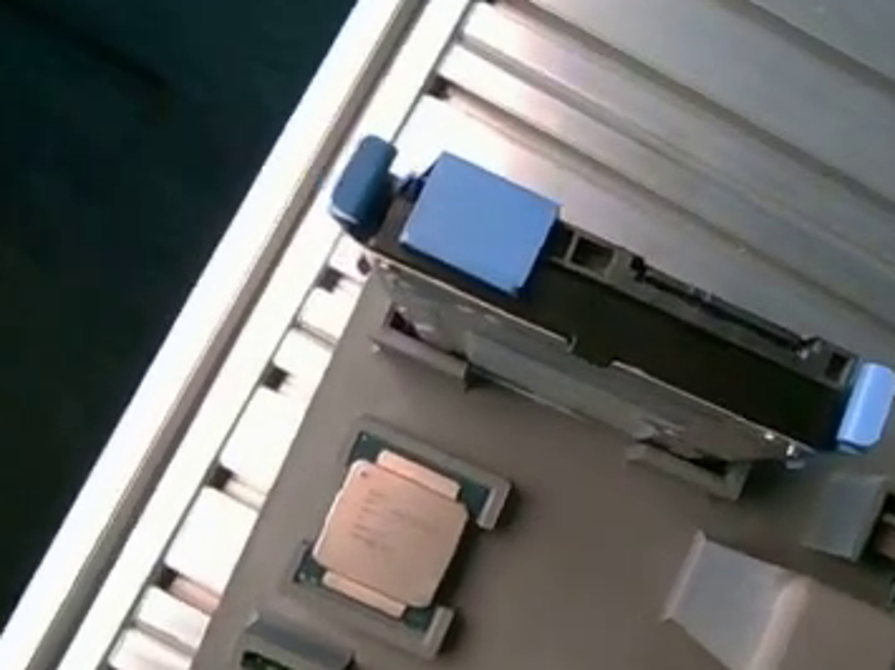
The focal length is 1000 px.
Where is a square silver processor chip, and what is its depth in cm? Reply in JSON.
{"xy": [389, 535], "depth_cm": 32.8}
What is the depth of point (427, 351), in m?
0.308
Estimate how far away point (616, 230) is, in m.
0.360
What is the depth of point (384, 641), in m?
0.340
